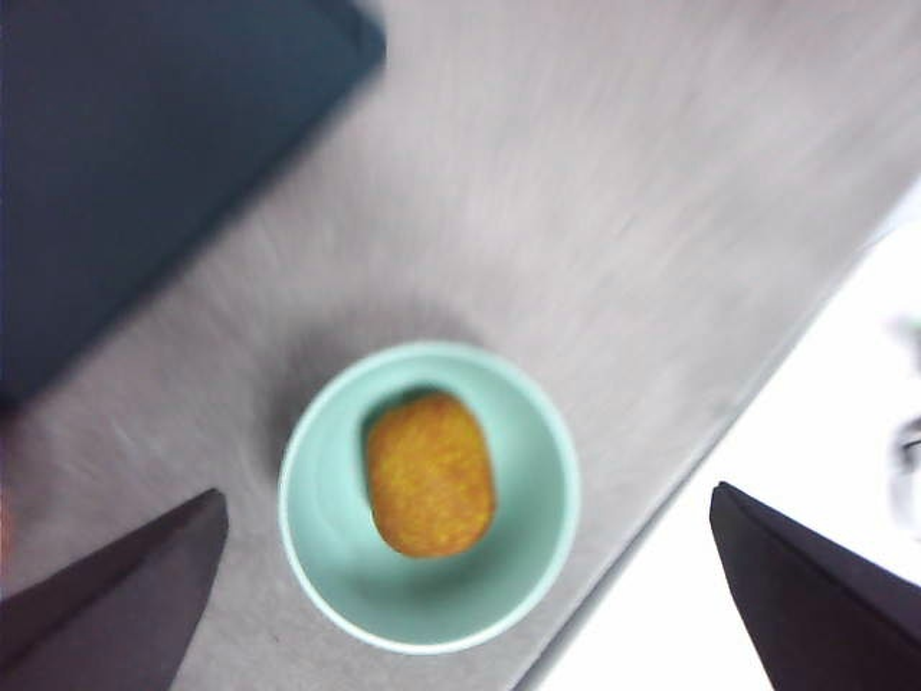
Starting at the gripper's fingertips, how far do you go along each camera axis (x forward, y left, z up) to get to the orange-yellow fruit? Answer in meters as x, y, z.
0.158, 0.019, -0.026
